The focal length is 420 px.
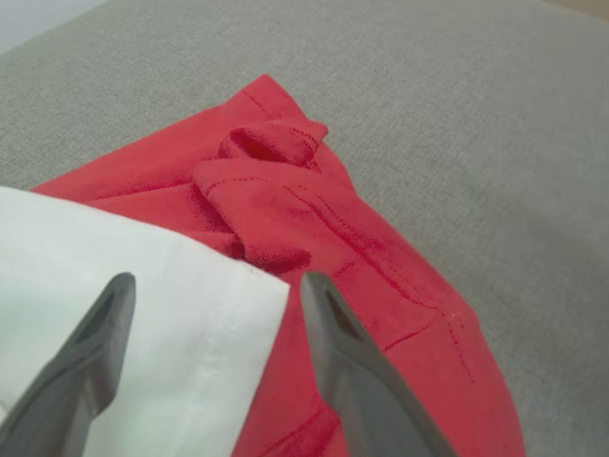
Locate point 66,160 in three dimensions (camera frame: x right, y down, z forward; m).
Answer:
(-0.133, -0.040, 0.218)

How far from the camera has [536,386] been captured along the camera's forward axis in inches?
7.63

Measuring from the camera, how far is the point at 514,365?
197 millimetres

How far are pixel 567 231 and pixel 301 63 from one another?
0.670 feet

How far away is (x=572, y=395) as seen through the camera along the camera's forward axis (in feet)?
0.643

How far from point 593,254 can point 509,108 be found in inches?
4.91

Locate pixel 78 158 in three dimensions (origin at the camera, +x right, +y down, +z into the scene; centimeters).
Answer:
(-12.7, -4.1, 22.0)

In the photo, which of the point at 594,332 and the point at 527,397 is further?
the point at 594,332

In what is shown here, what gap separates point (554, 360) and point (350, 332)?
0.161 meters

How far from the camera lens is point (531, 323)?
215 mm

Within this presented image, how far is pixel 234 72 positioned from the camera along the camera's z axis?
304 millimetres

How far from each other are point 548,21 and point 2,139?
0.498 m

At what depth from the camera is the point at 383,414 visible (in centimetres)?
7.0

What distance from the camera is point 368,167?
0.842 feet

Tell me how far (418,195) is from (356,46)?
0.167 m

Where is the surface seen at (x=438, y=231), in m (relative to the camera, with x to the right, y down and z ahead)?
(0.069, 0.003, 0.236)

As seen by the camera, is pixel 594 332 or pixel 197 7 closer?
pixel 594 332

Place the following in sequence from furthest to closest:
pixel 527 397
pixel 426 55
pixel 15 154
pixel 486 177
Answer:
pixel 426 55
pixel 486 177
pixel 15 154
pixel 527 397

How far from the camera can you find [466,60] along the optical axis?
37.1cm

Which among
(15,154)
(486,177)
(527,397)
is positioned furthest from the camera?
(486,177)

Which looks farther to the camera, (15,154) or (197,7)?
(197,7)

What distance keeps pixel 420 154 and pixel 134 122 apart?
17.5 cm

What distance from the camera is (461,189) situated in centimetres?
26.2
